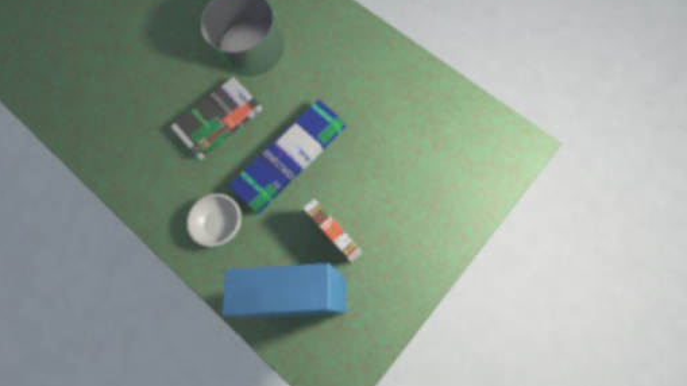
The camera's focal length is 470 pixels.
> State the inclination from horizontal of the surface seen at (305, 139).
~0 deg
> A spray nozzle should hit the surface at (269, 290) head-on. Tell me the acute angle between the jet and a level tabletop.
~90 deg
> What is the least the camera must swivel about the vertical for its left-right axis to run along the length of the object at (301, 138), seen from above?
~46 deg
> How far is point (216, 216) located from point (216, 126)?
~7 inches
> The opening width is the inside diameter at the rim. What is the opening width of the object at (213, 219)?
~3 inches
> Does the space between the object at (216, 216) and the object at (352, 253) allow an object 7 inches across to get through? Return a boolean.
false
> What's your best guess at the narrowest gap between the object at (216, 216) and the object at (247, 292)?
~4 inches
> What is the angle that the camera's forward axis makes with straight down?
~17 deg
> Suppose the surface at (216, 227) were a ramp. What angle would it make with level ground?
~0 deg
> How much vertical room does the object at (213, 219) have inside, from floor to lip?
~1 inch
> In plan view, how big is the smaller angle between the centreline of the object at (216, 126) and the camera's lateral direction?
~42 deg
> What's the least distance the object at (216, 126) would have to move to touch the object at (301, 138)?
~3 inches
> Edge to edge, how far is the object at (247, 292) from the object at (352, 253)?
~1 inch
